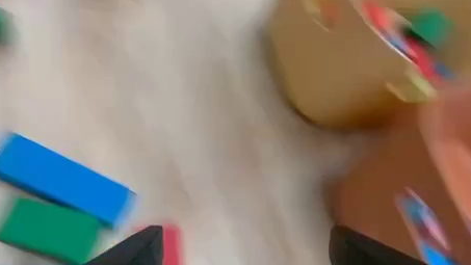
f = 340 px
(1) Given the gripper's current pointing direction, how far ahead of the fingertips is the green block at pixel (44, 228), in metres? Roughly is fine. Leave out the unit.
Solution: 0.08
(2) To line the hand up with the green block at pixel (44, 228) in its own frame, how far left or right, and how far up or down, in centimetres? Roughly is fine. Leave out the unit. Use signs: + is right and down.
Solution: (-11, 4)
